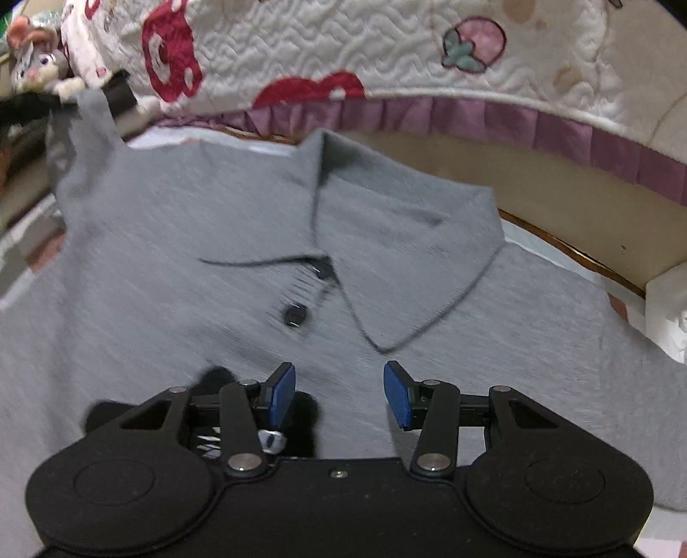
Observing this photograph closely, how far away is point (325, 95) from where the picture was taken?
1.175 feet

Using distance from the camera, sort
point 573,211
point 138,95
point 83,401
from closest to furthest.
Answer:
1. point 83,401
2. point 573,211
3. point 138,95

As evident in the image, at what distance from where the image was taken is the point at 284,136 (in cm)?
43.5

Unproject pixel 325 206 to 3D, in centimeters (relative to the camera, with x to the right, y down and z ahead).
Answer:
(-1.2, -8.9, 30.7)

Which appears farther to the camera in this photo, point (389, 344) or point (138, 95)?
point (138, 95)

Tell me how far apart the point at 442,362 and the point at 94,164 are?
50.8 cm

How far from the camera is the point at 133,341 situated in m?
0.207

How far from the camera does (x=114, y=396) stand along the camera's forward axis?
0.177 m

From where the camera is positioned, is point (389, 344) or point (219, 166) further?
point (219, 166)

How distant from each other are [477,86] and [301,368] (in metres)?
0.320

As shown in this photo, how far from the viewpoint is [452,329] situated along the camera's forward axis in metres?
0.221

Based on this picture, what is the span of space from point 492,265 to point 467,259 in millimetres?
27

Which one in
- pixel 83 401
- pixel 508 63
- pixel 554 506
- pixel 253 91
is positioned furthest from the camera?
pixel 253 91

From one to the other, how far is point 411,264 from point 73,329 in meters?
0.295

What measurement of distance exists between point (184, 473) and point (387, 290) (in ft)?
0.646

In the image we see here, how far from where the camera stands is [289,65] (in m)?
0.348

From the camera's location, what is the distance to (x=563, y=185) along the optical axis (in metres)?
0.277

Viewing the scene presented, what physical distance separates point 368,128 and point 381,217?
147mm

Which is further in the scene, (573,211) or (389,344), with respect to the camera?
(573,211)

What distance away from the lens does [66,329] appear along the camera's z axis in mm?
206

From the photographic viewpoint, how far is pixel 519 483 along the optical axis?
0.150 ft

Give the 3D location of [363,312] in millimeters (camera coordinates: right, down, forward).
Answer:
(18, 10, 220)

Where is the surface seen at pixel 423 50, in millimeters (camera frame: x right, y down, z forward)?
(93, -268, 262)
